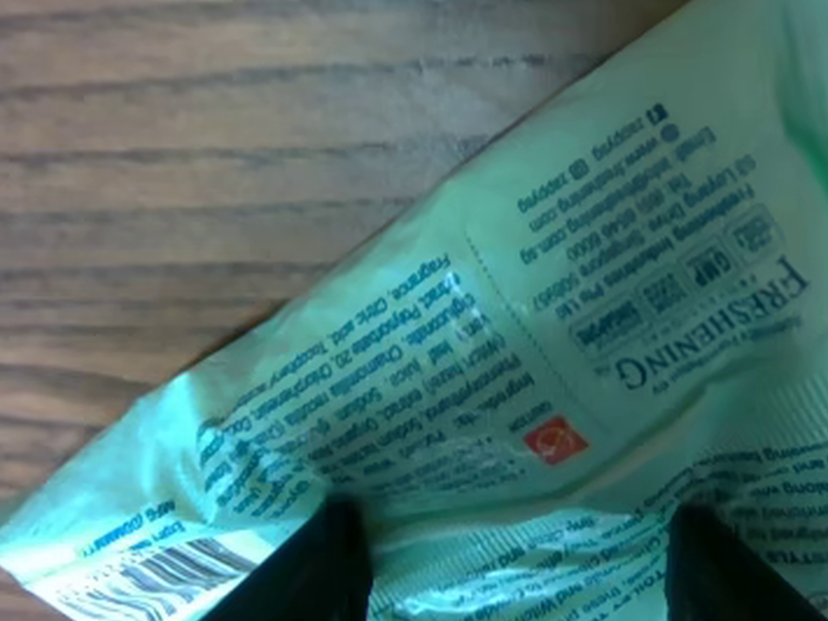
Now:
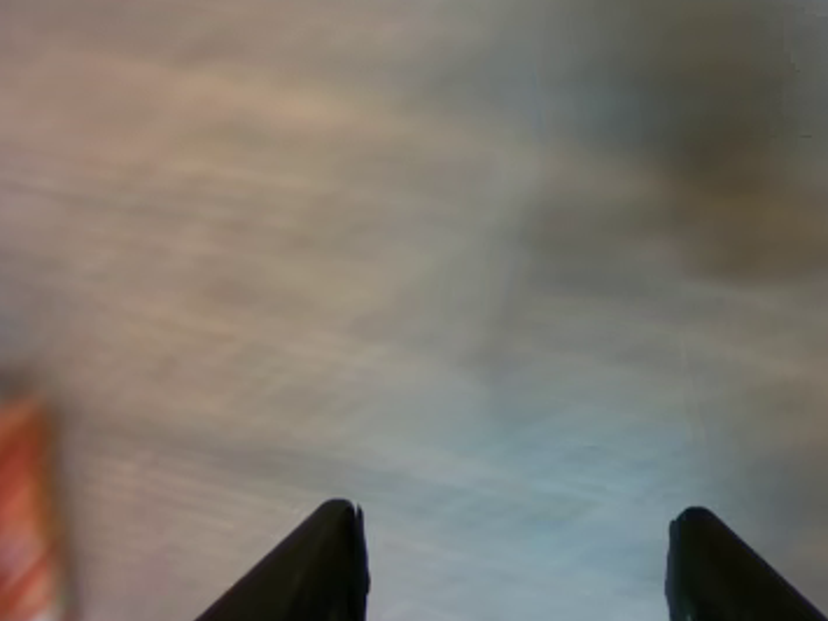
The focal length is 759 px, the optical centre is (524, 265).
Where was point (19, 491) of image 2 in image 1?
out of view
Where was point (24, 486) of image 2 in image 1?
out of view
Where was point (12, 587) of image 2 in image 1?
out of view
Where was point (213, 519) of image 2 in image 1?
out of view
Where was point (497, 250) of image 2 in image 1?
out of view
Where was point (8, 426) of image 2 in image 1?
out of view
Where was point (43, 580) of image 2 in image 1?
out of view
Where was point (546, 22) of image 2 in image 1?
out of view
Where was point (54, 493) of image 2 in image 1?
out of view
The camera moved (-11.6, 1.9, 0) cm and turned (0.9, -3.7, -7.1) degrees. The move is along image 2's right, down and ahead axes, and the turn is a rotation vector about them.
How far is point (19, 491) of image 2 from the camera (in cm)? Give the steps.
In image 1: out of view, so can't triangulate
Depth by eye ≈ 16.0 cm
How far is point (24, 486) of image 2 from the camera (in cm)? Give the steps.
In image 1: out of view, so can't triangulate
Depth by eye ≈ 16.2 cm
